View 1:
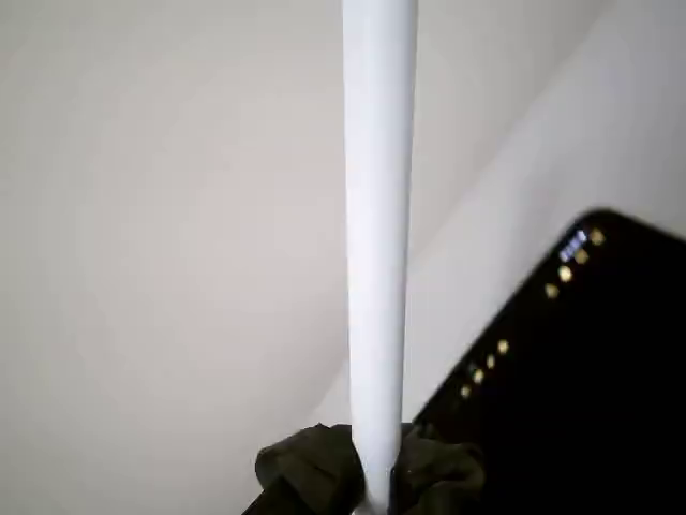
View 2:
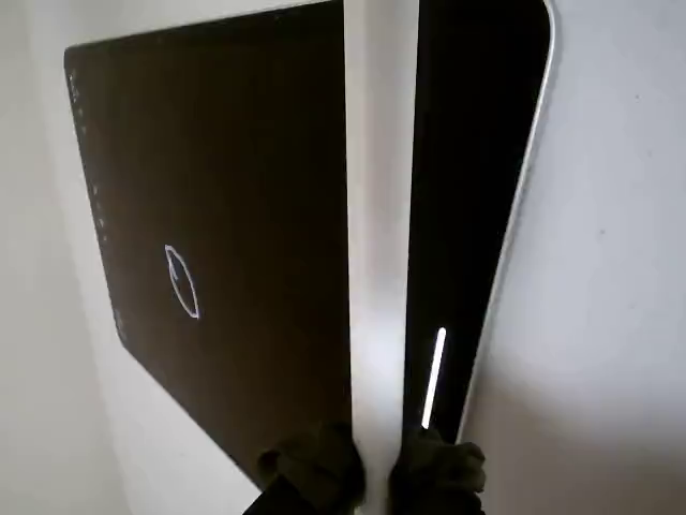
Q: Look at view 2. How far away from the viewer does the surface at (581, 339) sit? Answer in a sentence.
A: The camera is 0.065 metres from the surface at (581, 339).
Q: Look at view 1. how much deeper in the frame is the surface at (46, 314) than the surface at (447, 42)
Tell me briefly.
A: About 0.053 metres.
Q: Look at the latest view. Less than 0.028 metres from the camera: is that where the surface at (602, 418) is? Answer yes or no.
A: No
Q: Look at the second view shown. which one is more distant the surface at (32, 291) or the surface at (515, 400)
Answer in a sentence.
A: I'd go with the surface at (32, 291).
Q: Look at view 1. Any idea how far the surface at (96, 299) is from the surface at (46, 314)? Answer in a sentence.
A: It comes to 0.045 metres.
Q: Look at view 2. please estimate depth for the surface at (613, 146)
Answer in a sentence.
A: Its depth is about 0.054 metres.
